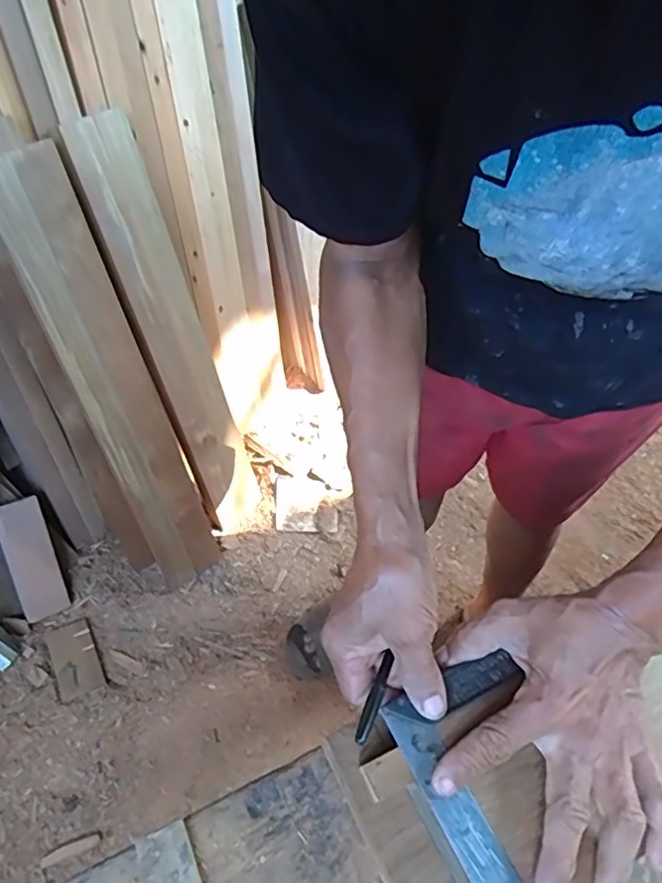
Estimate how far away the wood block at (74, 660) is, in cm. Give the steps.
Edges: (64, 624), (84, 696)
Actual size ~ 13.5 cm
Apparent size = sqrt((84 - 64)**2 + (696 - 624)**2) = 75 px
Focal length ~ 580 px
Depth = focal length * actual size / apparent size = 580 * 13.5 / 75 = 104.4 cm
